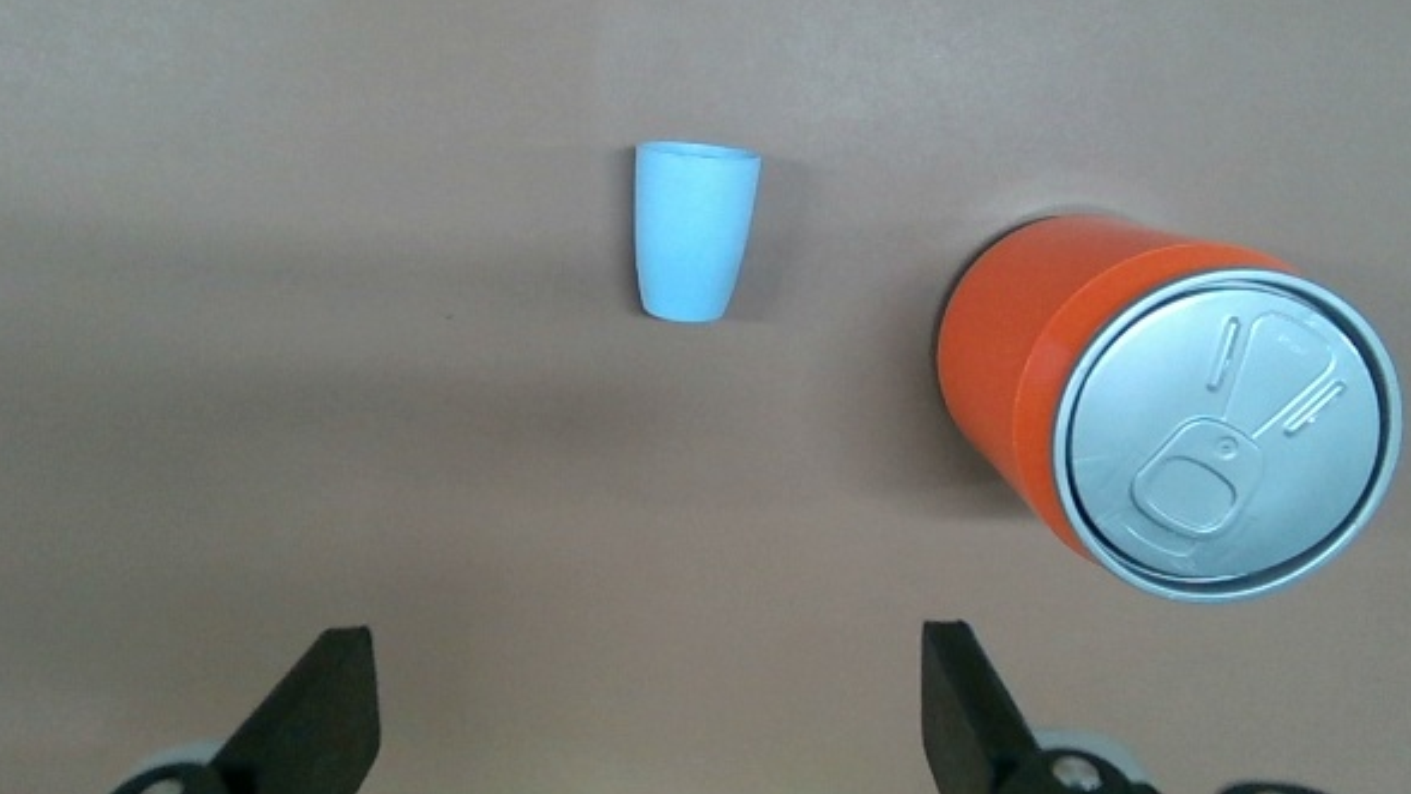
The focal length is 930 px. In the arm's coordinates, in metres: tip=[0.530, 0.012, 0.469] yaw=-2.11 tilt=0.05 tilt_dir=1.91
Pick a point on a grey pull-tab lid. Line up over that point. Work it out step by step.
Grey pull-tab lid: at (1184, 420)
Spot straight below the gripper: (709, 293)
Error right in the picture ≈ 0.225 m
Error up in the picture ≈ -0.041 m
Picture right, in the arm's axes = (cos(yaw), sin(yaw)) = (cos(-2.11), sin(-2.11)) = (-0.513, -0.858)
Picture up, in the arm's axes = (-sin(yaw), cos(yaw)) = (0.858, -0.513)
Move = error right × picture right + error up × picture up = 0.225 × (-0.513, -0.858) + (-0.041) × (0.858, -0.513) = (-0.151, -0.172) m
Target = tip + move = (0.530, 0.012) + (-0.151, -0.172) = (0.379, -0.160) m
Length of the move = √((-0.151)² + (-0.172)²) = 0.229 m
Lined up before the move (within 0.02 m)? 0.229 ≥ 0.02, so no
